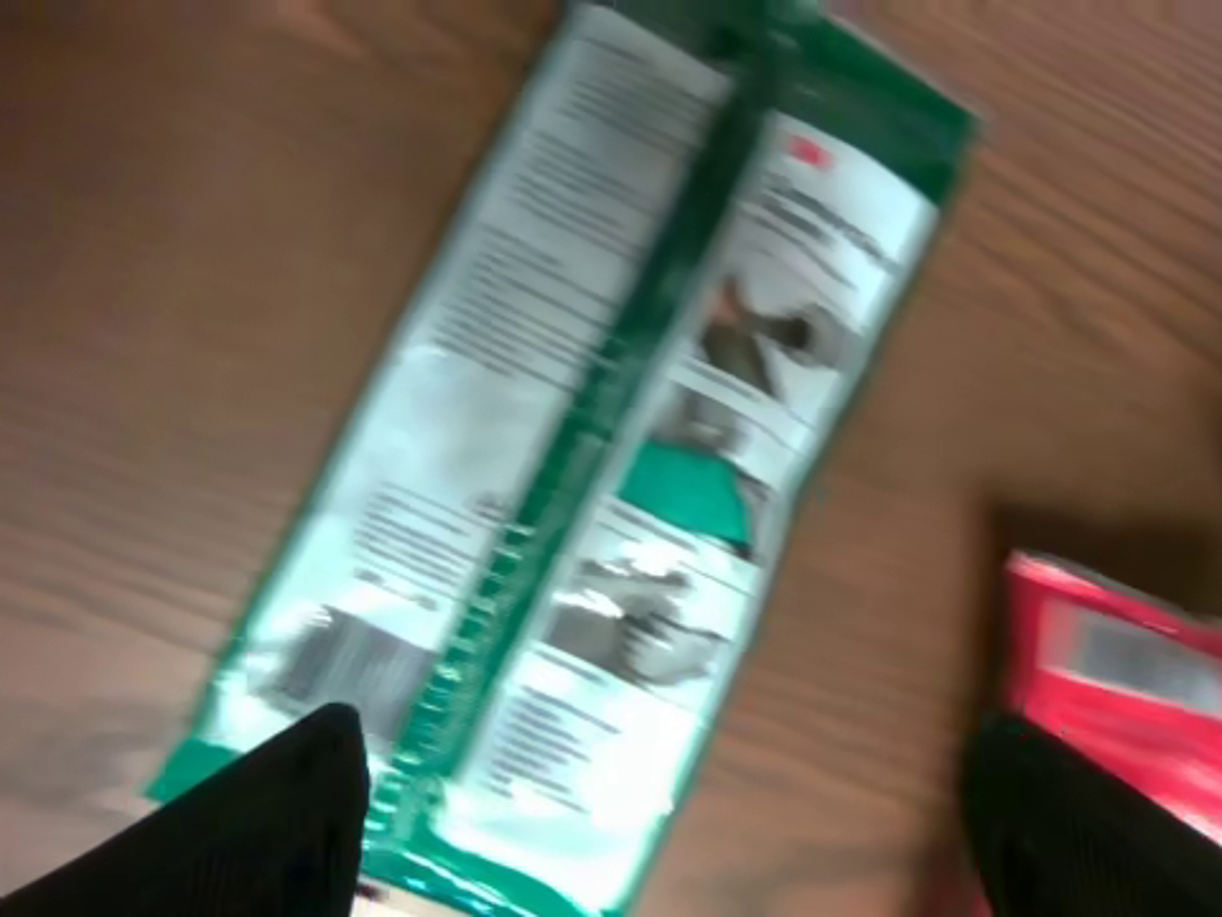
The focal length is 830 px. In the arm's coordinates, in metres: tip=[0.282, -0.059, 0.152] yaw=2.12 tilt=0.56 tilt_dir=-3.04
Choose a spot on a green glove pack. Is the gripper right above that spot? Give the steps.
Green glove pack: pixel (510, 597)
Where the gripper would land: (520, 598)
Error right in the picture ≈ -0.002 m
Error up in the picture ≈ 0.000 m
Picture right, in the arm's axes = (cos(yaw), sin(yaw)) = (cos(2.12), sin(2.12)) = (-0.522, 0.853)
Picture up, in the arm's axes = (-sin(yaw), cos(yaw)) = (-0.853, -0.522)
Move = error right * picture right + error up * picture up = -0.002 * (-0.522, 0.853) + 0.000 * (-0.853, -0.522) = (0.001, -0.002) m
New position = tip + move = (0.282, -0.059) + (0.001, -0.002) = (0.283, -0.061) m
Length of the move = sqrt(0.001^2 + (-0.002)^2) = 0.002 m
Lined up (within 0.02 m)? 0.002 < 0.02, so yes
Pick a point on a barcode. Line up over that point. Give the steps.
Barcode: pixel (352, 663)
Where the gripper would land: (520, 598)
Error right in the picture ≈ -0.046 m
Error up in the picture ≈ -0.018 m
Picture right, in the arm's axes = (cos(yaw), sin(yaw)) = (cos(2.12), sin(2.12)) = (-0.522, 0.853)
Picture up, in the arm's axes = (-sin(yaw), cos(yaw)) = (-0.853, -0.522)
Move = error right * picture right + error up * picture up = -0.046 * (-0.522, 0.853) + (-0.018) * (-0.853, -0.522) = (0.039, -0.030) m
New position = tip + move = (0.282, -0.059) + (0.039, -0.030) = (0.321, -0.089) m
Length of the move = sqrt(0.039^2 + (-0.030)^2) = 0.049 m
Already lined up (within 0.02 m)? 0.049 >= 0.02, so no
